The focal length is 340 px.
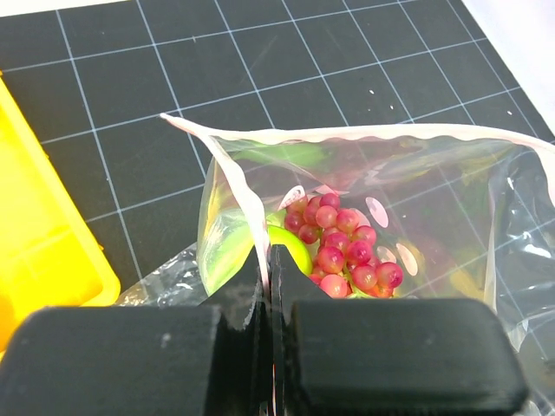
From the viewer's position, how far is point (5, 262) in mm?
339

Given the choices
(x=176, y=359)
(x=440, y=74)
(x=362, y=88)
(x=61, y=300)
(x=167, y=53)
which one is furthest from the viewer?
(x=440, y=74)

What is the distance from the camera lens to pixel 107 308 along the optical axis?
0.03 m

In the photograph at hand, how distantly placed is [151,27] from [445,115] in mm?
451

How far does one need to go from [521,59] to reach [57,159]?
0.75 metres

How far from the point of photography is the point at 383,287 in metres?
0.23

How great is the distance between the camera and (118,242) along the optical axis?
0.37m

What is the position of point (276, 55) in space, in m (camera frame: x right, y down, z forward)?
(-0.003, -0.225, 0.495)

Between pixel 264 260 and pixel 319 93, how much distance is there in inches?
16.84

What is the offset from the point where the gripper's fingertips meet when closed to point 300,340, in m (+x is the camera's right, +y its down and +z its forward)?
(0.006, -0.005, -0.115)

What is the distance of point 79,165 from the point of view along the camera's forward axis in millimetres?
388

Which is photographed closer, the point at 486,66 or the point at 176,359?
the point at 176,359

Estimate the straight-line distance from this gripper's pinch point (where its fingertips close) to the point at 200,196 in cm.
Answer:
27.3

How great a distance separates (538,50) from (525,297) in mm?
438

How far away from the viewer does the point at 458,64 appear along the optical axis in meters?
0.57

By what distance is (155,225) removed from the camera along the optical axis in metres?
0.38

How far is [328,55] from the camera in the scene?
515mm

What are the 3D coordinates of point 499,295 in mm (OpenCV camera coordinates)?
(294, 113, 448)

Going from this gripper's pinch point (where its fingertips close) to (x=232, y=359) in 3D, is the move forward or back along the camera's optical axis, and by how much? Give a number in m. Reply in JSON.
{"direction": "back", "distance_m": 0.101}

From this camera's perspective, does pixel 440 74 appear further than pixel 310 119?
Yes

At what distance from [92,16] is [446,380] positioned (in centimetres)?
57.4

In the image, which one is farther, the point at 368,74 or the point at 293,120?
the point at 368,74

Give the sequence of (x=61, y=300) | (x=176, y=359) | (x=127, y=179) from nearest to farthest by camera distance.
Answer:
(x=176, y=359), (x=61, y=300), (x=127, y=179)

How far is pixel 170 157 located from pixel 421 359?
16.35 inches

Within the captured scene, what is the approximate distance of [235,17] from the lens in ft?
1.65

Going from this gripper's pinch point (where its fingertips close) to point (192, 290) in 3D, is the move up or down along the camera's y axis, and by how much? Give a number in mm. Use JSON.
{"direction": "down", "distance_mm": 69}

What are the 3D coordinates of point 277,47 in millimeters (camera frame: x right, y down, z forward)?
(-2, -240, 500)
